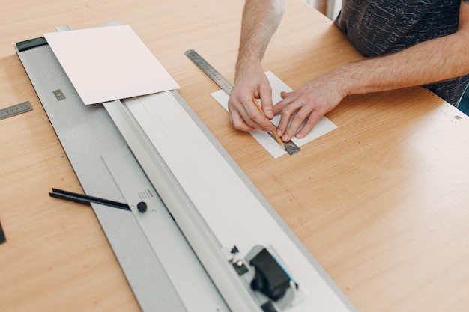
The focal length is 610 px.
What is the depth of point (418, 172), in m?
0.936
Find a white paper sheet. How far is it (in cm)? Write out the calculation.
Location: (109, 63)
Edge pixels: (49, 44), (177, 86)
Apparent size = √((177 - 49)² + (86 - 44)²) = 135 px
Actual size ≈ 24.1 cm
Distance from the camera = focal length × actual size / apparent size = 610 × 24.1 / 135 = 108.9 cm
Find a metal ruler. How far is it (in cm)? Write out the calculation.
Location: (229, 88)
Edge pixels: (186, 51), (298, 151)
Apparent size = √((298 - 186)² + (151 - 51)²) = 150 px
Actual size ≈ 27.3 cm
Distance from the camera = focal length × actual size / apparent size = 610 × 27.3 / 150 = 111.0 cm
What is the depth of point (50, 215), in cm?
88.1
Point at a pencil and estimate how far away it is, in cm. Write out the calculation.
Location: (273, 126)
Edge pixels: (253, 99), (285, 148)
Apparent size = √((285 - 253)² + (148 - 99)²) = 59 px
Actual size ≈ 9.4 cm
Distance from the camera = focal length × actual size / apparent size = 610 × 9.4 / 59 = 97.2 cm
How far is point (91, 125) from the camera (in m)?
0.997
